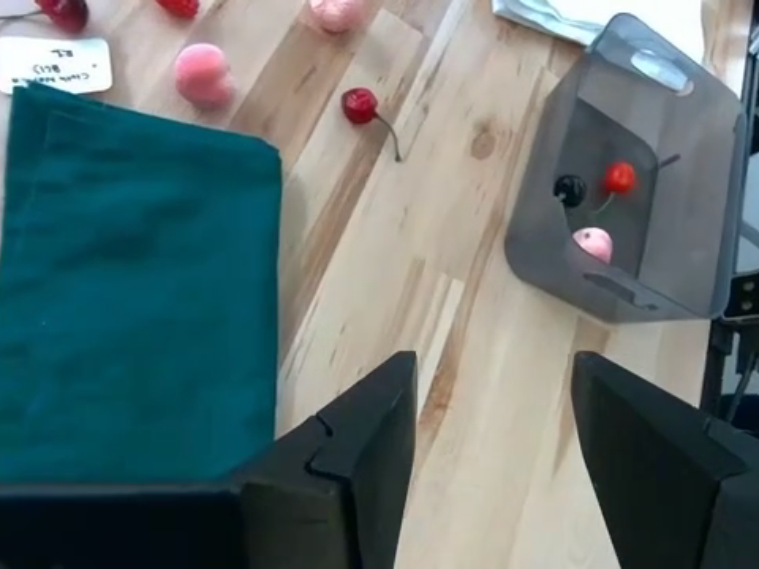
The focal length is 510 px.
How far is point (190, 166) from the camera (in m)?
0.28
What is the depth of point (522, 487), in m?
0.34
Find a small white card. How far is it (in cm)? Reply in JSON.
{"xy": [65, 64], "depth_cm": 27.4}
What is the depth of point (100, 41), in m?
0.28
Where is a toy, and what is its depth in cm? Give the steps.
Pixel: (206, 86)
Opposite edges: (175, 85), (228, 68)
Size in the image = sqrt((228 - 175)^2 + (85 - 68)^2) = 56 px
True size: about 3.1 cm
Distance from the camera = focal length * true size / size in the image = 510 * 3.1 / 56 = 28.2 cm
